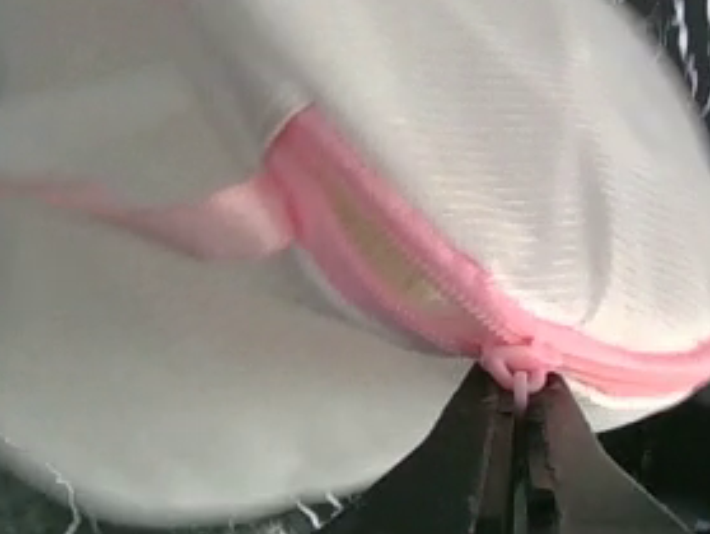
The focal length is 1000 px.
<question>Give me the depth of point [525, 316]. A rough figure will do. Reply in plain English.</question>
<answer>126 mm or so.</answer>
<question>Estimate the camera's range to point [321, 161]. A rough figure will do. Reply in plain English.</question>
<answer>It's 134 mm away.</answer>
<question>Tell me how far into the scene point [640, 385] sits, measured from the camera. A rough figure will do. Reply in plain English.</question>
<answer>141 mm, roughly.</answer>
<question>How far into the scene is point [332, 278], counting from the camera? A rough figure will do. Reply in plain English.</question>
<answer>Close to 139 mm.</answer>
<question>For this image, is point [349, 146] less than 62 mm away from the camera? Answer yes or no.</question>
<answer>No</answer>
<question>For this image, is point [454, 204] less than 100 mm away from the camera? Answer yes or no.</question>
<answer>No</answer>
